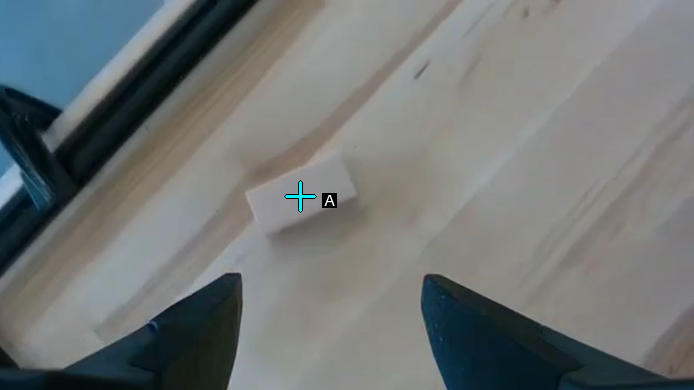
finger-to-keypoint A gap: 13.2 centimeters
